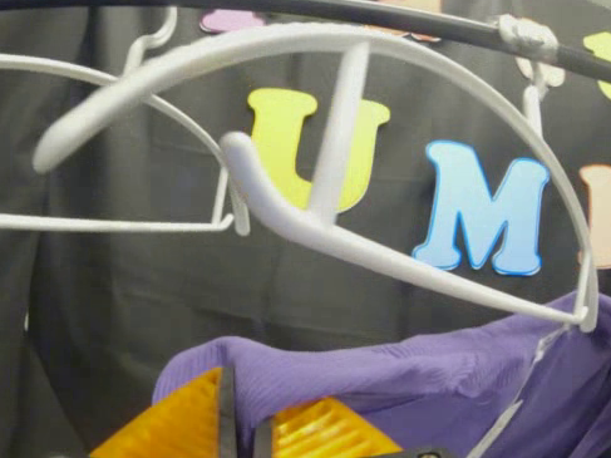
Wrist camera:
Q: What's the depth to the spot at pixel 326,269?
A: 32.0 inches
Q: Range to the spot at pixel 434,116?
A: 35.0 inches
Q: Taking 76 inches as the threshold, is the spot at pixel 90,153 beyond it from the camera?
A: no
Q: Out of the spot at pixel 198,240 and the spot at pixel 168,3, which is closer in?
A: the spot at pixel 168,3
